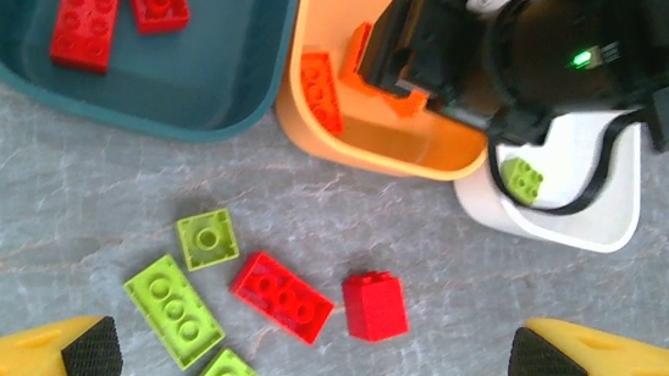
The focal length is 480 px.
Q1. Turn this photo upside down. Is the lime brick located at 208,238 then to the left or right of the gripper?
A1. Right.

Q2. Facing the same way as the lens, would the teal container located at 199,83 be off to your right or left?
A2. Left.

